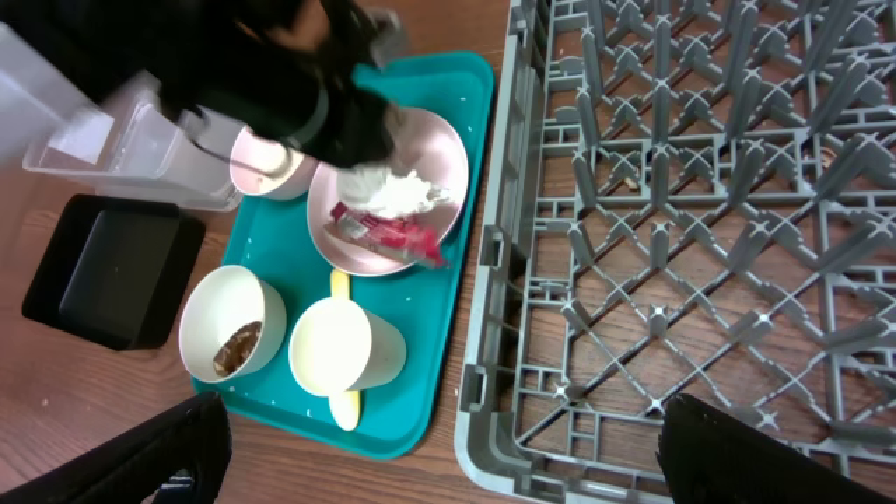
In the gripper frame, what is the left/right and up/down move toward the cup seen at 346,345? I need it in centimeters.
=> Left: 7.9 cm, then down: 14.8 cm
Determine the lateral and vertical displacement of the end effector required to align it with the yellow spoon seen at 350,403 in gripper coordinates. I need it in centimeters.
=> Left: 8.8 cm, then down: 23.2 cm
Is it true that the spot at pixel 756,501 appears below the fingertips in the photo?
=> Yes
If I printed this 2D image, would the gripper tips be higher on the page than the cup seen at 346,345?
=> No
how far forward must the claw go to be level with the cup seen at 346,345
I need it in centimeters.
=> 22.5 cm
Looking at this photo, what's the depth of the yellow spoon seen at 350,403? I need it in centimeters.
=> 41.9 cm
